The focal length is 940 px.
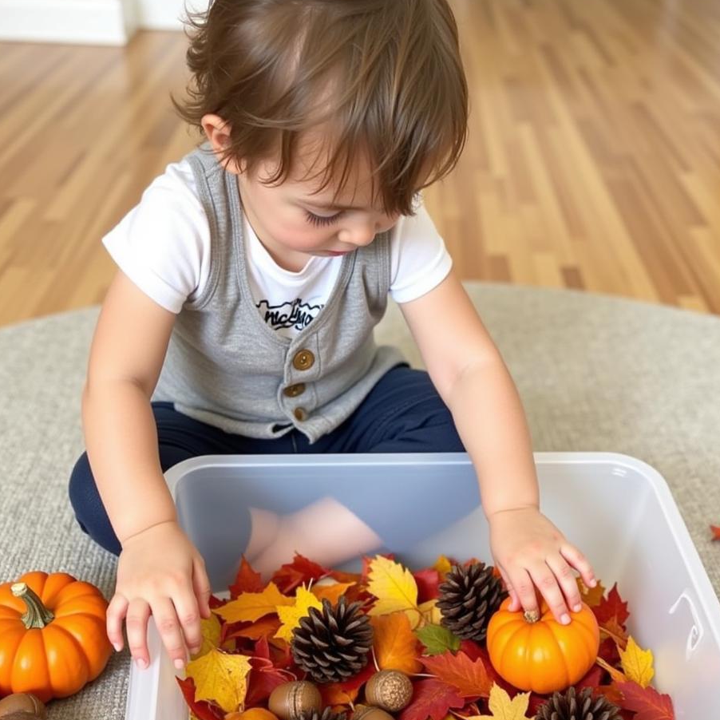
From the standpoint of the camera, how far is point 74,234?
1567 millimetres

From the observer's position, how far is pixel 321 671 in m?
0.71

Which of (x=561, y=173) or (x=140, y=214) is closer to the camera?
(x=140, y=214)

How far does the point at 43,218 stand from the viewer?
5.32ft

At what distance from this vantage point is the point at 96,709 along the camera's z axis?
2.42 ft

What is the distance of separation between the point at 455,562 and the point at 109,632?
1.19ft

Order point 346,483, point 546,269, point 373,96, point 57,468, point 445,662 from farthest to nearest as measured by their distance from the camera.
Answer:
point 546,269
point 57,468
point 346,483
point 445,662
point 373,96

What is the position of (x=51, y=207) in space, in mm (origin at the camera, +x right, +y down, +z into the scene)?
(-538, -265, 1661)

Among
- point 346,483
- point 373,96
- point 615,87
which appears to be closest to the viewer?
point 373,96

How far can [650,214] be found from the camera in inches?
67.7

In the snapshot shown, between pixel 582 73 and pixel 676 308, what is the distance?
1427mm

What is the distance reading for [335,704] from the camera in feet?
2.35

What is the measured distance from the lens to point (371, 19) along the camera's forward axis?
61 centimetres

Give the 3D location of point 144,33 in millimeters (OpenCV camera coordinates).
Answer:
(-624, -946, 2764)

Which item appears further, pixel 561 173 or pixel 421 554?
pixel 561 173

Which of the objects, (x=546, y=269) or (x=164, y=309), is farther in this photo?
(x=546, y=269)

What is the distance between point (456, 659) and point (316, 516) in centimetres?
20

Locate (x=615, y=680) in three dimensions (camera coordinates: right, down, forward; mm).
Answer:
(195, 245, 712)

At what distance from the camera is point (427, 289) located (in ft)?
2.77

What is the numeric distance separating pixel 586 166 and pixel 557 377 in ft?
2.94

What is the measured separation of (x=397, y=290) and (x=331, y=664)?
0.33 m

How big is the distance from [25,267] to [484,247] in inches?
28.7

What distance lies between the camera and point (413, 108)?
2.00ft
